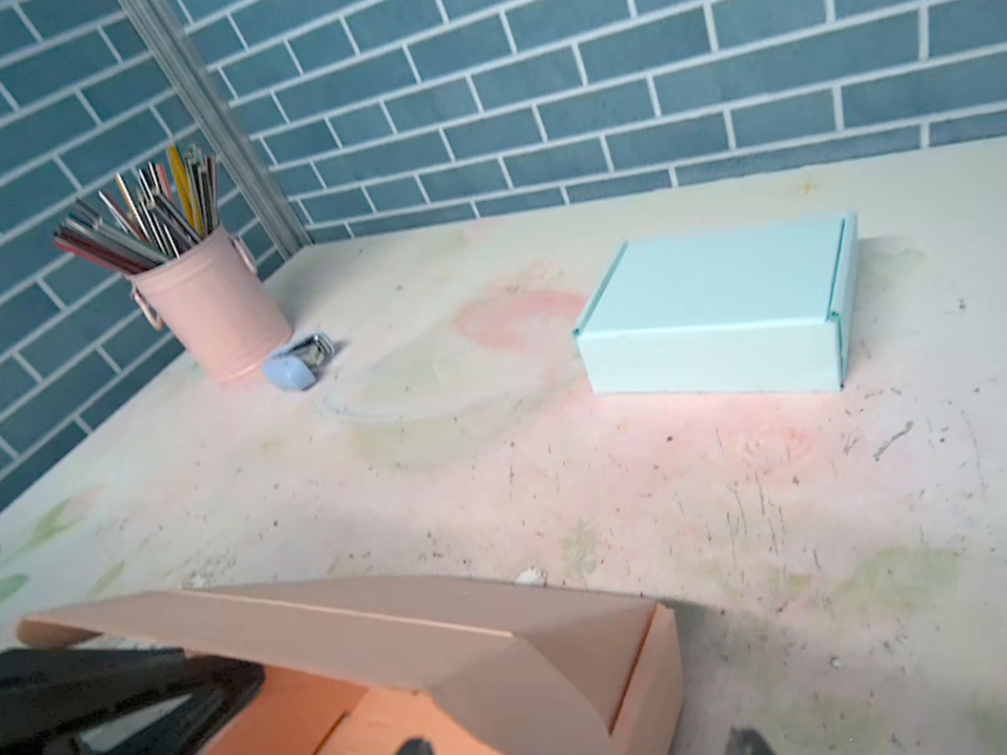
Out of the pink bucket and the box at 717,312, which is closer in? Use a full sentence.
=> Of the pink bucket and the box at 717,312, nearest the camera position is the box.
How much length does the box at 717,312 have in inches? Use a full sentence.
=> In the real world, the longest dimension of the box at 717,312 is about 6.1 in.
Kindly provide the distance between the pink bucket at 203,292 and the box at 717,312. I need it in inches. Use a full sentence.
=> A straight line from the pink bucket at 203,292 to the box at 717,312 would be 18.5 in long.
